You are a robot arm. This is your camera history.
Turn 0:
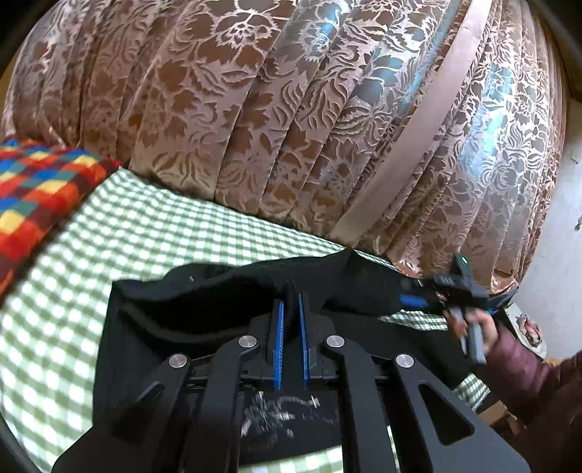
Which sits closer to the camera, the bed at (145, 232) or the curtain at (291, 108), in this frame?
the bed
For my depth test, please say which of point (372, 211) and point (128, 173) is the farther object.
point (372, 211)
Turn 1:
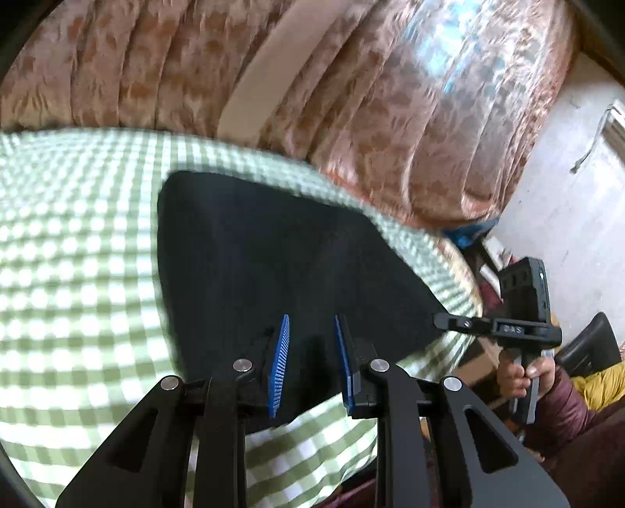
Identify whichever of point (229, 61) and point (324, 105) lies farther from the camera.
point (324, 105)
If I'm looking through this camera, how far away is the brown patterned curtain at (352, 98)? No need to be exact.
43 centimetres
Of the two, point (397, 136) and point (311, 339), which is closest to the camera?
point (311, 339)
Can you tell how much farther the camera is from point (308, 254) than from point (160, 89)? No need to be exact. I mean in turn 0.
21 centimetres
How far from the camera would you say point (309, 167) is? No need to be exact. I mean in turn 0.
45 centimetres
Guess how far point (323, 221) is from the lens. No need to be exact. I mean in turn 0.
59 centimetres
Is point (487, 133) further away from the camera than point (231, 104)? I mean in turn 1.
yep
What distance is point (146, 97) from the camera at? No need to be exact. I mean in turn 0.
29 centimetres
